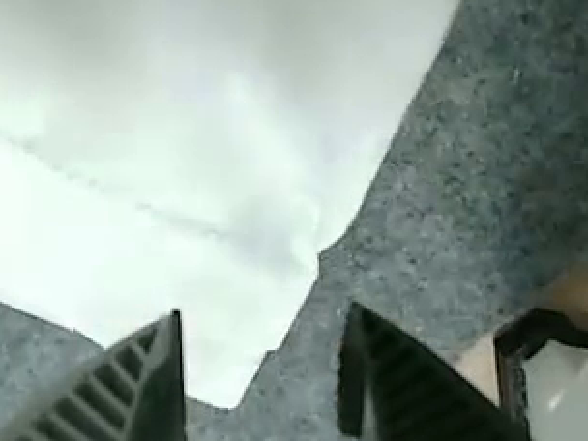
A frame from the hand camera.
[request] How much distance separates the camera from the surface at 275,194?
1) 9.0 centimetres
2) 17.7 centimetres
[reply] 2)
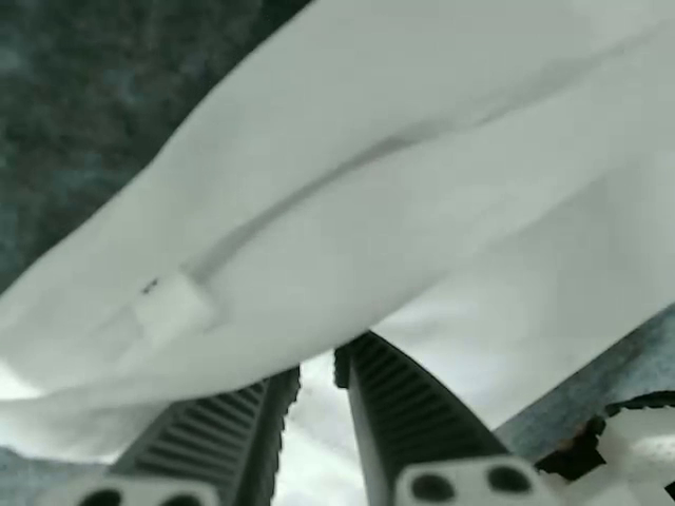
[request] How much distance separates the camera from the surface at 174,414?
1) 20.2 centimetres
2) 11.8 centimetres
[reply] 2)
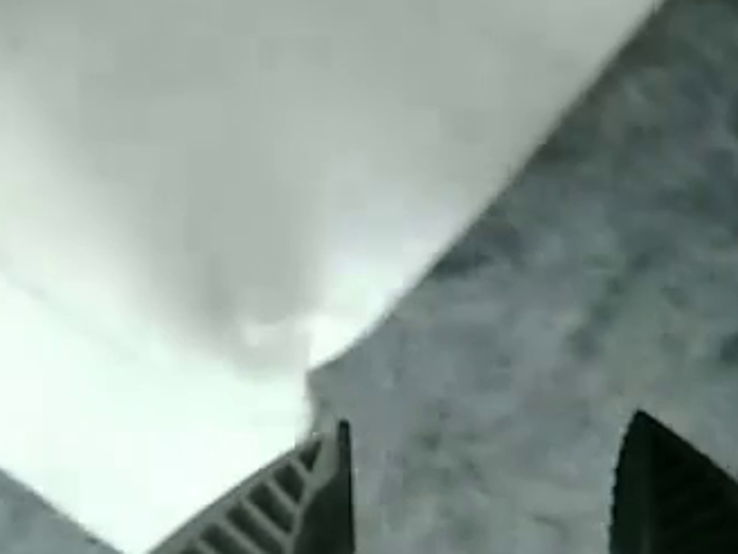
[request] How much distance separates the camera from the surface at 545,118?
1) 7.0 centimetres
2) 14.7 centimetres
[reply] 2)
